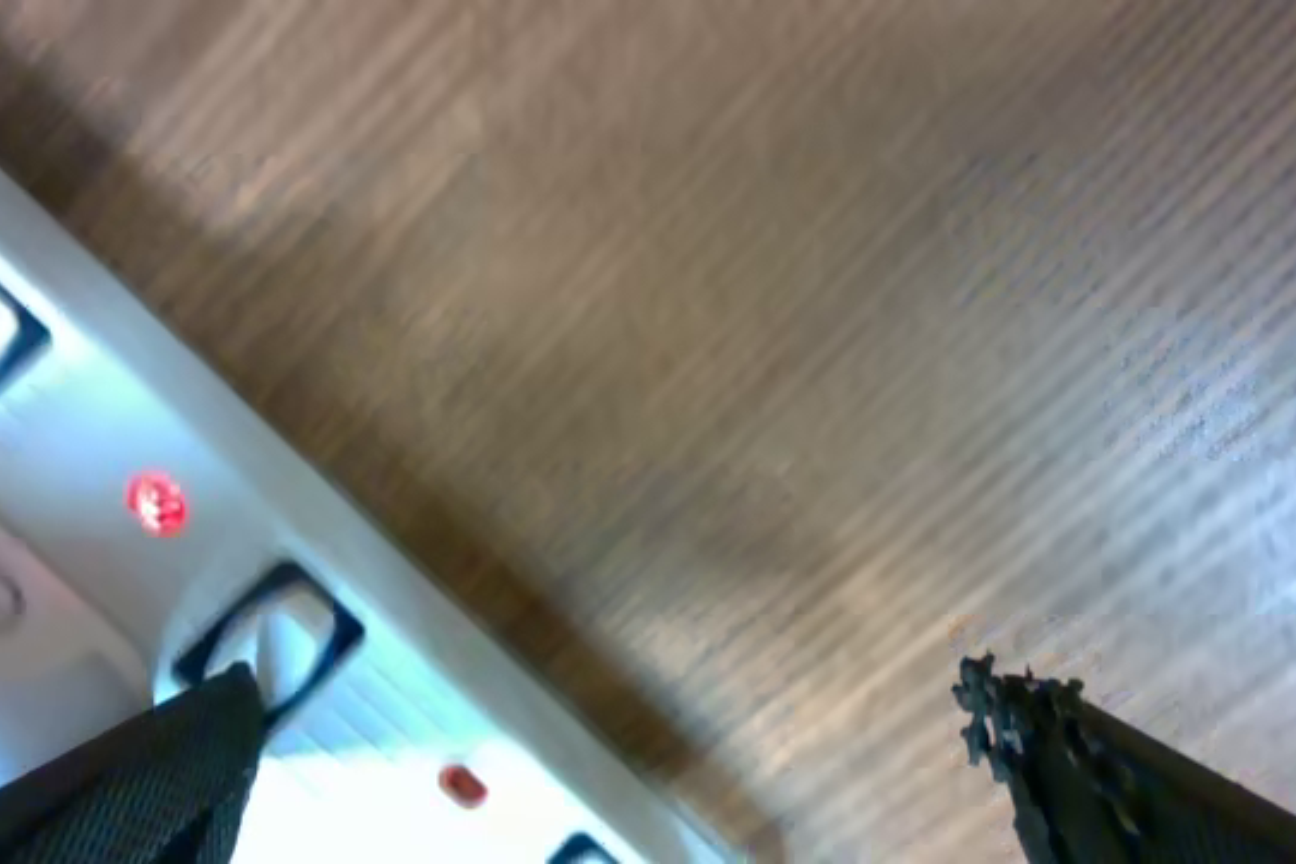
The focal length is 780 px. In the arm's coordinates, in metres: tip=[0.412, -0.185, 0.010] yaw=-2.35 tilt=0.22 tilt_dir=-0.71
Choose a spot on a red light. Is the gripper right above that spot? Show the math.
Red light: pixel (157, 500)
Spot straight below the gripper: (635, 623)
Gap right in the picture ≈ -0.060 m
Gap up in the picture ≈ 0.025 m
Picture right, in the arm's axes = (cos(yaw), sin(yaw)) = (cos(-2.35), sin(-2.35)) = (-0.703, -0.711)
Picture up, in the arm's axes = (-sin(yaw), cos(yaw)) = (0.711, -0.703)
Move = gap right · picture right + gap up · picture up = -0.060 · (-0.703, -0.711) + 0.025 · (0.711, -0.703) = (0.060, 0.025) m
New position = tip + move = (0.412, -0.185) + (0.060, 0.025) = (0.472, -0.160) m
Length of the move = √(0.060² + 0.025²) = 0.065 m
Lined up (within 0.02 m)? 0.065 ≥ 0.02, so no
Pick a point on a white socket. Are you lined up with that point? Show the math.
White socket: pixel (39, 598)
Spot straight below the gripper: (635, 623)
Gap right in the picture ≈ -0.061 m
Gap up in the picture ≈ 0.020 m
Picture right, in the arm's axes = (cos(yaw), sin(yaw)) = (cos(-2.35), sin(-2.35)) = (-0.703, -0.711)
Picture up, in the arm's axes = (-sin(yaw), cos(yaw)) = (0.711, -0.703)
Move = gap right · picture right + gap up · picture up = -0.061 · (-0.703, -0.711) + 0.020 · (0.711, -0.703) = (0.057, 0.029) m
New position = tip + move = (0.412, -0.185) + (0.057, 0.029) = (0.469, -0.156) m
Length of the move = √(0.057² + 0.029²) = 0.064 m
Lined up (within 0.02 m)? 0.064 ≥ 0.02, so no
